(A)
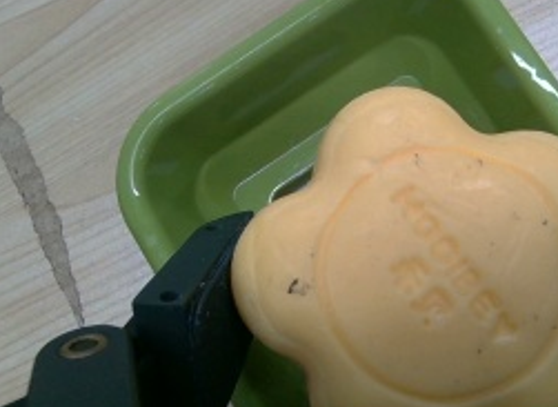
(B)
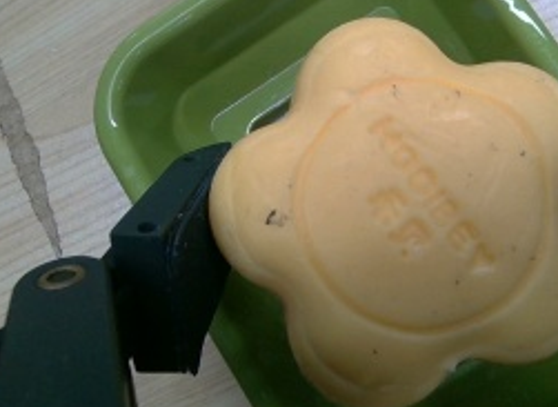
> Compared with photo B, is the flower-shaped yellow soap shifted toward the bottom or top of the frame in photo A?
bottom
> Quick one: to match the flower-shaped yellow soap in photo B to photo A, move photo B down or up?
down
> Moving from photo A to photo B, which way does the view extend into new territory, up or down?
down
